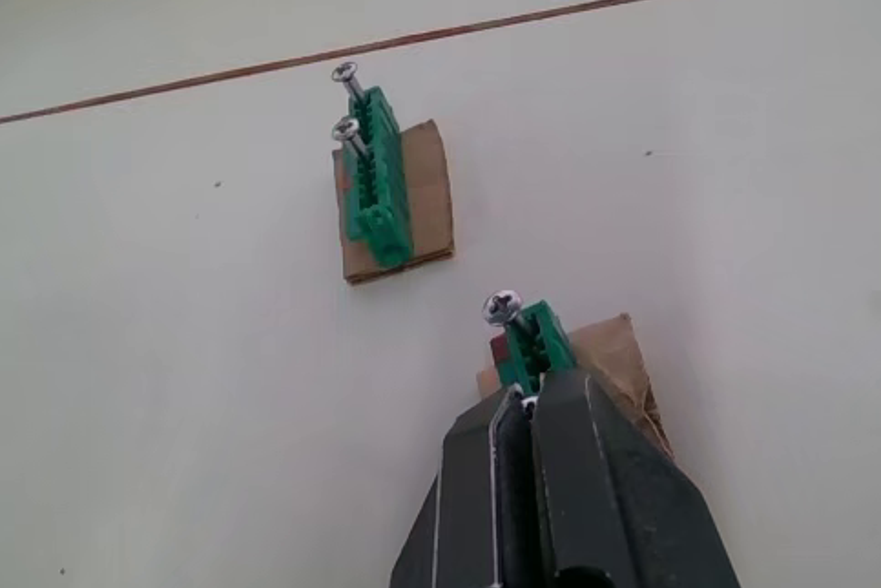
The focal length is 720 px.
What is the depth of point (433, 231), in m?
0.143
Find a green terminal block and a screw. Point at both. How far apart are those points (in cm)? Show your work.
Green terminal block: at (374, 199), depth ~ 13.9 cm
Screw: at (345, 75), depth ~ 14.4 cm
Gap in the image plane ~ 2.7 cm
Depth gap = 14.4 - 13.9 = 0.5 cm
Straight-line distance = sqrt(gap in the image plane**2 + depth gap**2) = sqrt(2.7**2 + 0.5**2) = 2.7 cm
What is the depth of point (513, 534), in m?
0.070
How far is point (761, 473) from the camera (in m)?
0.108
